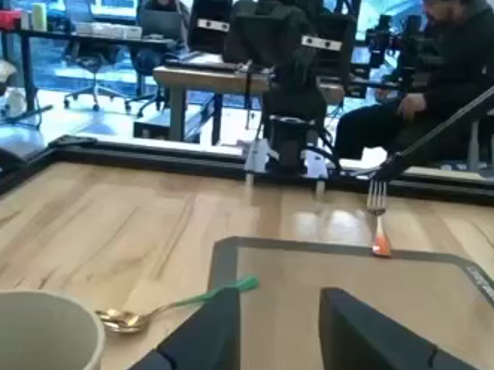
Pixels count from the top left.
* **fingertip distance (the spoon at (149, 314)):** 31.6 cm
